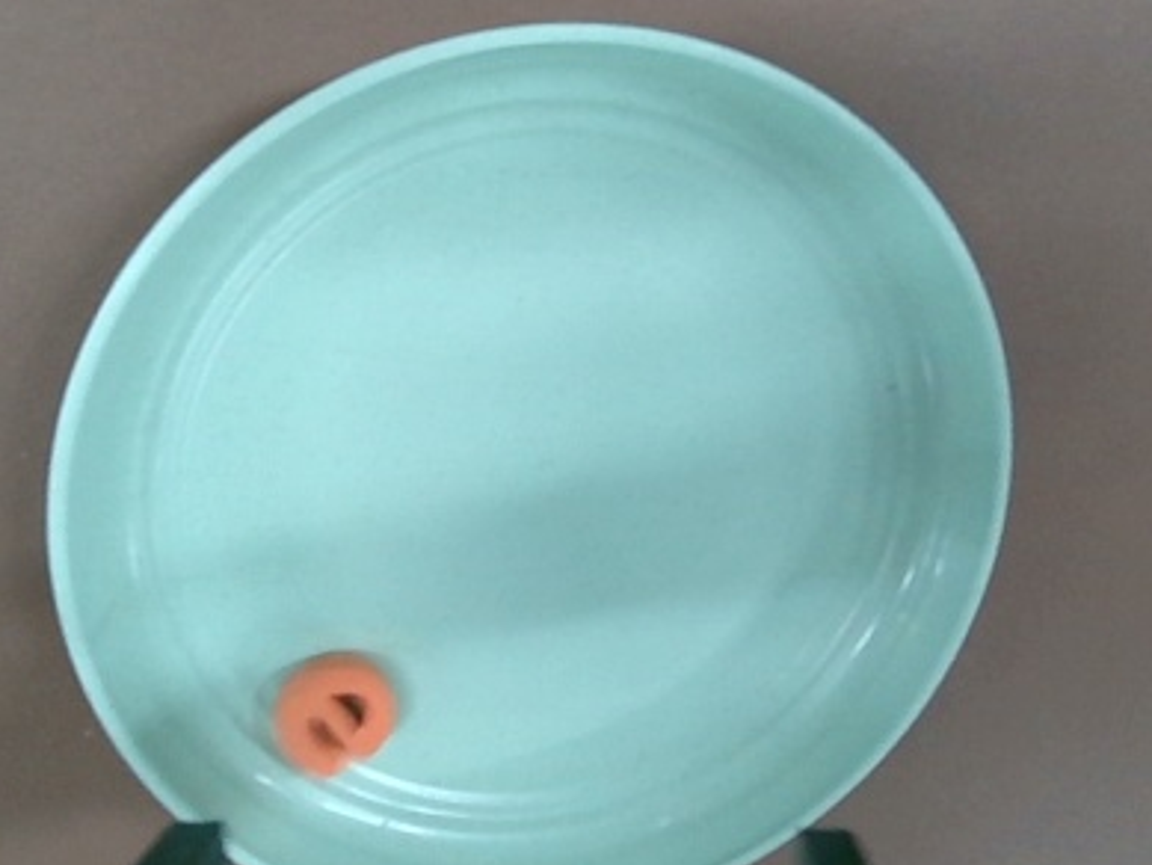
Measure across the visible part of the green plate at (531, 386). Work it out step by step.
Actual size ≈ 19.5 cm
Edge pixels: (91, 699), (970, 259)
Size in the image = √((970 − 91)² + (699 − 259)²) = 983 px
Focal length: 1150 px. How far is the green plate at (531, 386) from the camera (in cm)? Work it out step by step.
Depth = focal length × actual size / size in the image = 1150 × 19.5 / 983 = 22.8 cm
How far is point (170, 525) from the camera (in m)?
0.23
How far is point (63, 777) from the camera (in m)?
0.25
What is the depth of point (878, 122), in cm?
24.5
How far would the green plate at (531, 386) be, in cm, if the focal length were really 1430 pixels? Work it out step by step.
Depth = focal length × actual size / size in the image = 1430 × 19.5 / 983 = 28.4 cm
